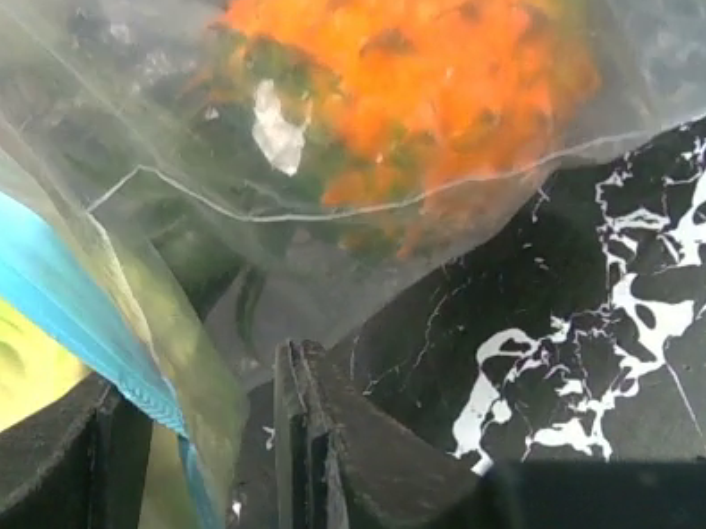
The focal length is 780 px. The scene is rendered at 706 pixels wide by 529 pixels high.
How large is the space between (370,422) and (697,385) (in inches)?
7.90

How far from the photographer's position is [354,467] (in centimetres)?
8.3

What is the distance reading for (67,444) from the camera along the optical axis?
0.284 feet

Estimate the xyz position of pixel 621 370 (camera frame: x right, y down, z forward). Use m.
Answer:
(0.090, 0.036, 0.278)

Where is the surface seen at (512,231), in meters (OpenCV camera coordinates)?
(0.061, -0.013, 0.314)

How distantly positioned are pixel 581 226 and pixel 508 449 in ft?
0.290

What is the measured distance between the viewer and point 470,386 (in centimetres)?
29.5

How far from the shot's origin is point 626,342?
281 millimetres

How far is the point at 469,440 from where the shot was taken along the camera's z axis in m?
0.287

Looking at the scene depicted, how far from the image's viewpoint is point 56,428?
3.64 inches

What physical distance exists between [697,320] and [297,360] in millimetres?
192

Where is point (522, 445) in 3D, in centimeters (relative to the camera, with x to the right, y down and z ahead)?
(5.8, 6.3, 28.0)

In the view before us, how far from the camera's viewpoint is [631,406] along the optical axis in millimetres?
272

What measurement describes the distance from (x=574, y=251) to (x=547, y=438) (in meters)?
0.071

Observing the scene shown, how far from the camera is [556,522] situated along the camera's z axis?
3.5 centimetres

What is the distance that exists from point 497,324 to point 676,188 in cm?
8.0

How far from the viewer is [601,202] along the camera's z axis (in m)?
0.304
